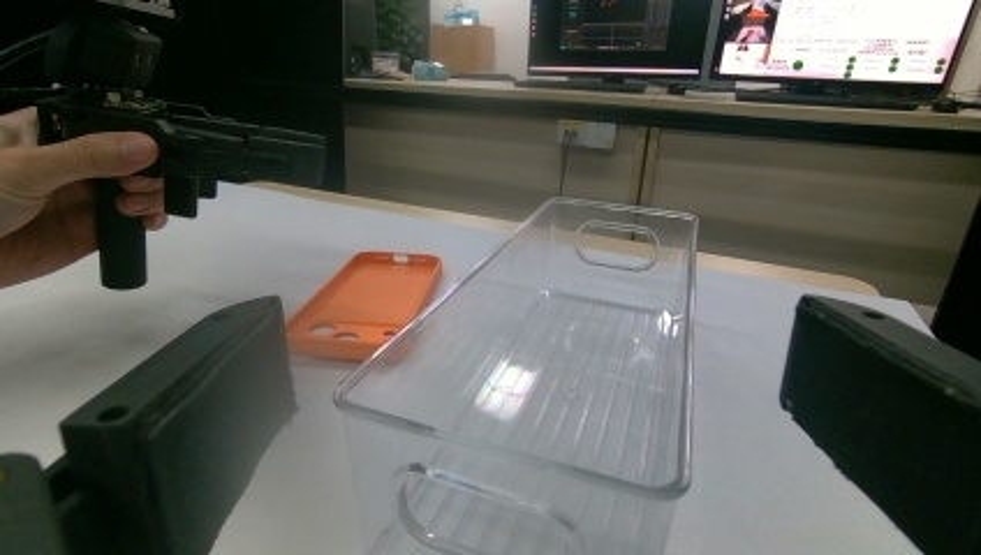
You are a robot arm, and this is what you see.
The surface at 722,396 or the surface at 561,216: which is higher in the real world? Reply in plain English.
It's the surface at 561,216.
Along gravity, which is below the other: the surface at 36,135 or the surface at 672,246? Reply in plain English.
It's the surface at 672,246.
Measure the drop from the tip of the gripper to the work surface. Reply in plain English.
I'd estimate 11.2cm.
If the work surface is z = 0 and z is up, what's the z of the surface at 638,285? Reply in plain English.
Its height is 1.9cm.
